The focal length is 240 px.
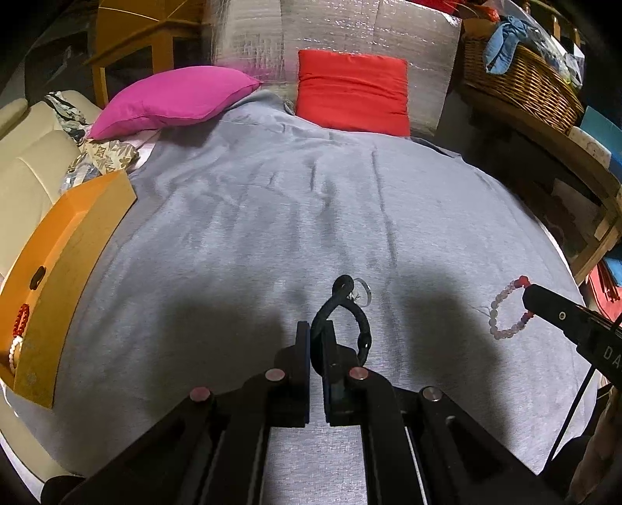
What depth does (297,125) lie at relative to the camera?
52.3 centimetres

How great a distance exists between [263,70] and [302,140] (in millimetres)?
580

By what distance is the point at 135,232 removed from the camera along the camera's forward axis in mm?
253

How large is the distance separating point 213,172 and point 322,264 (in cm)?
27.5

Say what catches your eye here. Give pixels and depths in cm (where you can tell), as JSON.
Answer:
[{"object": "small clear ring", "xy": [363, 291]}, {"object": "black cord bracelet", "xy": [359, 322]}, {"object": "red bead bracelet", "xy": [21, 320]}, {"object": "grey blanket", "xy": [272, 217], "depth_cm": 29.2}, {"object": "red pillow", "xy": [352, 93], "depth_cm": 63.7}, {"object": "wicker basket", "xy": [521, 85]}]

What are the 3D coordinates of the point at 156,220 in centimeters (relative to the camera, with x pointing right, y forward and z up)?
(-20.9, 27.2, 6.3)

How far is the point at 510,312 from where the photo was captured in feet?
0.700

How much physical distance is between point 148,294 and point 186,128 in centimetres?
44.5

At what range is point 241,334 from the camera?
0.629ft

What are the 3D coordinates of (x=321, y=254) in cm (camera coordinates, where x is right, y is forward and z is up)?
(1.2, 25.4, 1.3)

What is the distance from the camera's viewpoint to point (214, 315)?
20.1 cm

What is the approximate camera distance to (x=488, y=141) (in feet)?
2.464

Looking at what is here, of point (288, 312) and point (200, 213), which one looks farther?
point (200, 213)

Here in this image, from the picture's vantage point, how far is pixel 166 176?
364 mm

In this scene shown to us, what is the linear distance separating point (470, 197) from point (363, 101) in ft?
1.656

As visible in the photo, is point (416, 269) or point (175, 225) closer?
point (416, 269)

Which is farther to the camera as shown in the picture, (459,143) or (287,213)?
(459,143)

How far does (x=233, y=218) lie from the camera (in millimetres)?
290
